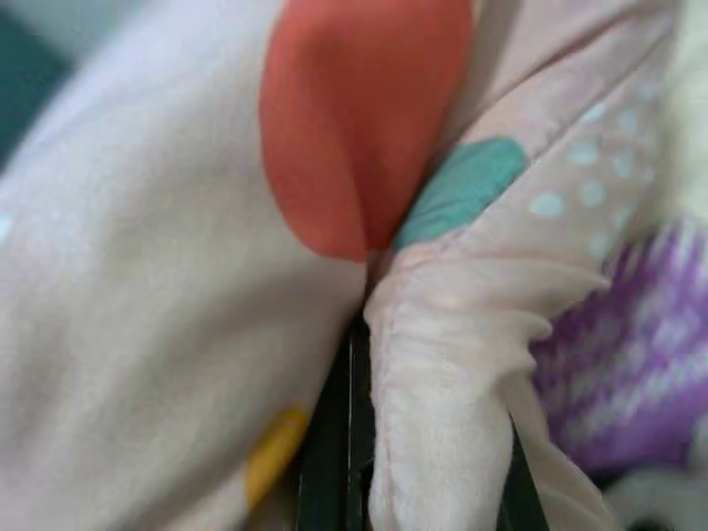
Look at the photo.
Measured from the camera, the point at 413,37 is 79 mm away.
The camera is separated from the point at 238,460 by 61 mm.
The point at 516,145 is at a depth of 85 mm.
